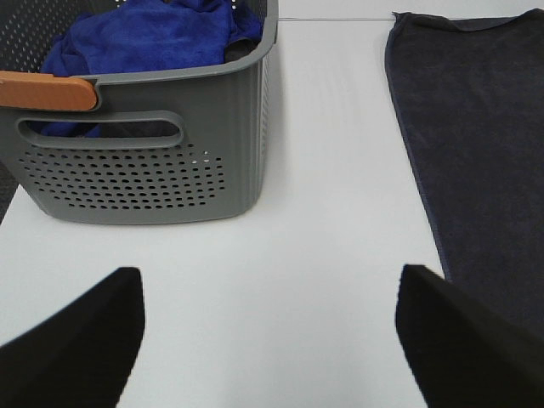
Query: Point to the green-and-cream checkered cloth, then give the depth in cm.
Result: No green-and-cream checkered cloth visible.
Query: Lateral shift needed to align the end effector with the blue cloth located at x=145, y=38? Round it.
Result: Left by 13 cm.
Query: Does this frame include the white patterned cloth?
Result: No.
